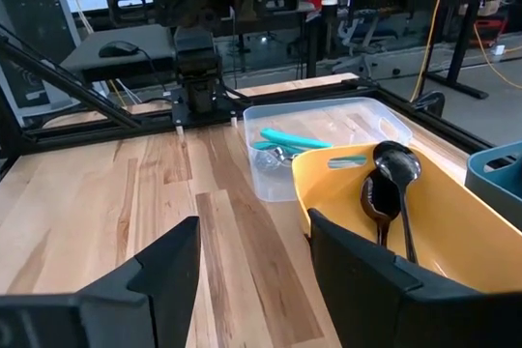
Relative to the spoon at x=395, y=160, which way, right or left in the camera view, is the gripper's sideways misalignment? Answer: left
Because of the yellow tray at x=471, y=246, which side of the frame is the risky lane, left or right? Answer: right
